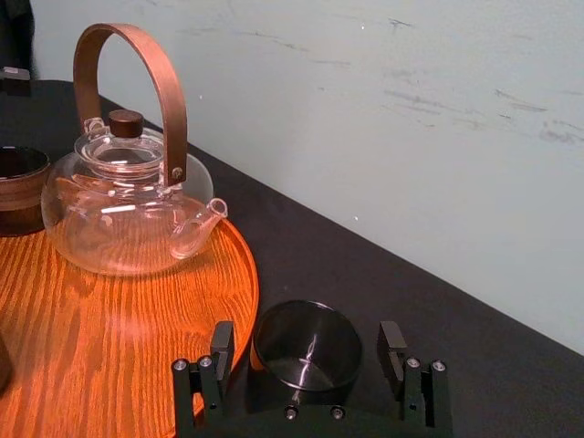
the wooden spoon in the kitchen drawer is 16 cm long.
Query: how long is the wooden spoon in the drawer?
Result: the wooden spoon is 16 cm long.
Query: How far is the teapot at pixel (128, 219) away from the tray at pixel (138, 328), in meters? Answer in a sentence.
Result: The segment joining the teapot at pixel (128, 219) and the tray at pixel (138, 328) has a length of 0.083 m.
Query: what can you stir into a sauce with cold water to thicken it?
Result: cornstarch
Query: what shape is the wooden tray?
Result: round
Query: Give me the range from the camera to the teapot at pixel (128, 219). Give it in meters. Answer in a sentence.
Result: The distance between the lens and the teapot at pixel (128, 219) is 0.275 m.
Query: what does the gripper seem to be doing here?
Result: grasping or placing a dark cup
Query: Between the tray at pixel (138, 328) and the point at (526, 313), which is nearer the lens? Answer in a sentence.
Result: Looking at the point at (526, 313) and the tray at pixel (138, 328), the camera sits closer to the tray at pixel (138, 328).
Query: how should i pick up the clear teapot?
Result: gently, by its top handle
